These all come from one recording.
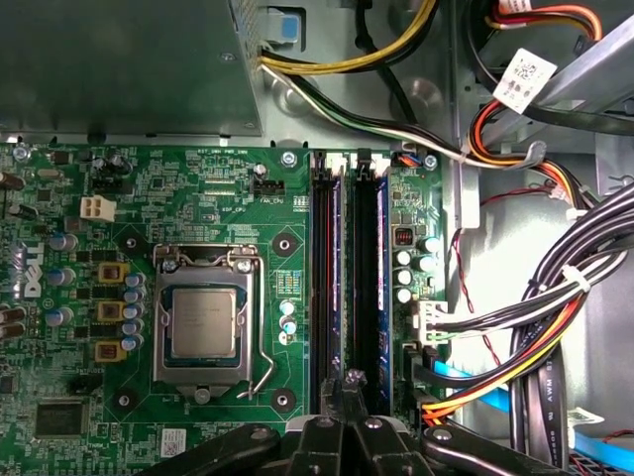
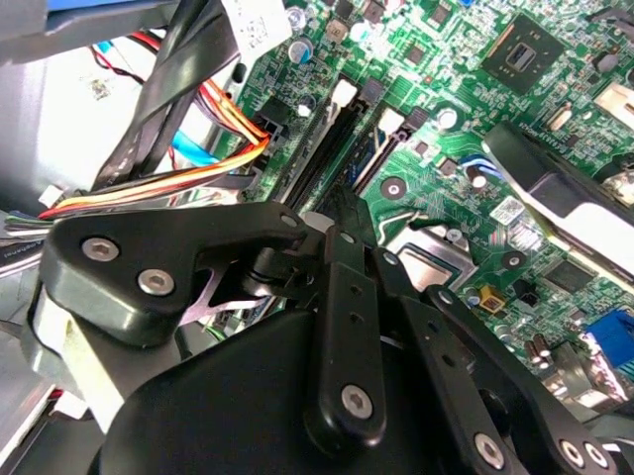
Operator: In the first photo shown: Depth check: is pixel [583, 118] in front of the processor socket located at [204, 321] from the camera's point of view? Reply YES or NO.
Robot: YES
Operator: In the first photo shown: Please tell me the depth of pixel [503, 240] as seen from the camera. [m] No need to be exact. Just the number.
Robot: 0.22
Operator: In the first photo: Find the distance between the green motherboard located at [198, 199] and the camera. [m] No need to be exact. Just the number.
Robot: 0.20
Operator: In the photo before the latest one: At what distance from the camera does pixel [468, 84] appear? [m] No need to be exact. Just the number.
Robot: 0.21
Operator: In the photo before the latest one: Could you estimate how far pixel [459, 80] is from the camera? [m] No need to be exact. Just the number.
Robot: 0.21
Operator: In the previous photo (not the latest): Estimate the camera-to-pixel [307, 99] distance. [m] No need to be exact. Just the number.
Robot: 0.19
